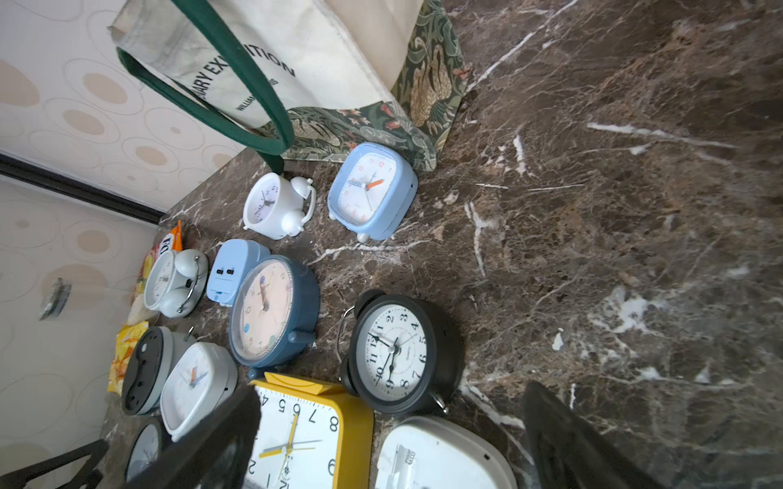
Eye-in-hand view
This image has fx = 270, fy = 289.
Q1. In a Ken Burns effect going from the round blue-rimmed clock at pixel (278, 296) to the small black round alarm clock at pixel (403, 362), does the view drift left or right?
A1. right

Q2. Reading the objects left to right like words in a sentence, does the round blue-rimmed clock at pixel (278, 296) come before or after the small black round alarm clock at pixel (403, 362)?
A2. before

Q3. If the items were listed from top to bottom as they appear in the image, would the small black round alarm clock at pixel (403, 362) come before the light blue clock at pixel (373, 189)?
A3. no

